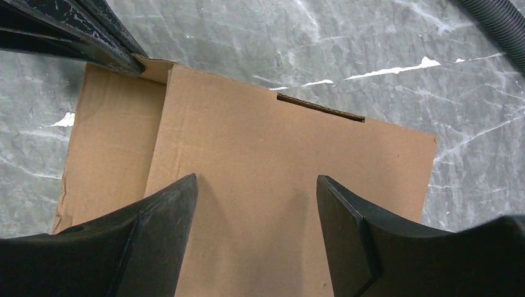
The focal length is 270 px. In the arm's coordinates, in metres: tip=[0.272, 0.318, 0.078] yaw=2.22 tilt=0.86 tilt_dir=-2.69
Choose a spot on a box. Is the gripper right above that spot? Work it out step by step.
Box: pixel (179, 122)
Going straight down, the gripper lands at: (253, 178)
Error right in the image ≈ -0.042 m
Error up in the image ≈ 0.033 m
Image right, in the arm's axes = (cos(yaw), sin(yaw)) = (cos(2.22), sin(2.22)) = (-0.605, 0.797)
Image up, in the arm's axes = (-sin(yaw), cos(yaw)) = (-0.797, -0.605)
Move = error right × image right + error up × image up = -0.042 × (-0.605, 0.797) + 0.033 × (-0.797, -0.605) = (-0.001, -0.053) m
Goal = tip + move = (0.272, 0.318) + (-0.001, -0.053) = (0.271, 0.265) m
Length of the move = √((-0.001)² + (-0.053)²) = 0.053 m
Lined up (within 0.02 m)? 0.053 ≥ 0.02, so no
